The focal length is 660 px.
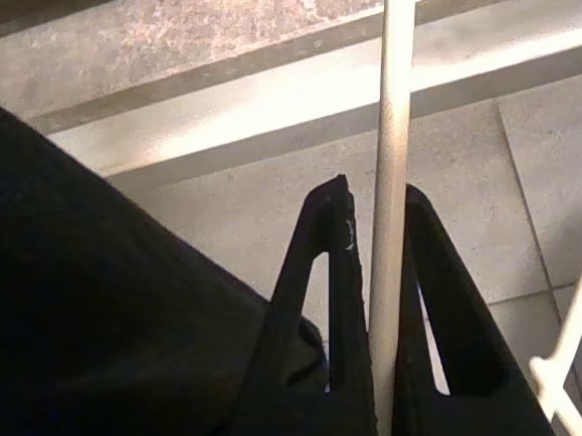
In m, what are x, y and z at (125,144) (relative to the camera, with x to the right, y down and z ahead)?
(-0.186, -0.083, 0.745)

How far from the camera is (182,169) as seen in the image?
80.5 centimetres

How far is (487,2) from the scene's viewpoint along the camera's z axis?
0.55 m

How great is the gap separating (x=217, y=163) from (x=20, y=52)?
0.27m

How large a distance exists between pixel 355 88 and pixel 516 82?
0.18 meters

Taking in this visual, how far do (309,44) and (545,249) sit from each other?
1.165 feet

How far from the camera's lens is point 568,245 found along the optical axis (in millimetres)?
711

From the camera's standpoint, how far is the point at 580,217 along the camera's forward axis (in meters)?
0.71

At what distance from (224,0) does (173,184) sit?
31.6 centimetres

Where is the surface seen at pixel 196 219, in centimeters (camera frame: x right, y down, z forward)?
(-11.7, 0.2, 82.7)

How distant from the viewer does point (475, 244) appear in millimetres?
736

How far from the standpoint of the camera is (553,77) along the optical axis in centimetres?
73.6

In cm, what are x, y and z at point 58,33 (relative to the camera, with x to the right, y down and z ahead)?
(-20.9, -16.6, 59.9)

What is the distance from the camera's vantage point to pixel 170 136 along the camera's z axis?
0.75 m

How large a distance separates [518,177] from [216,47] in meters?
0.38

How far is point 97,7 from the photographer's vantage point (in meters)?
0.59

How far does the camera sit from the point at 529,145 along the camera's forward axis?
2.426 feet

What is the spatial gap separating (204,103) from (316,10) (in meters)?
0.18
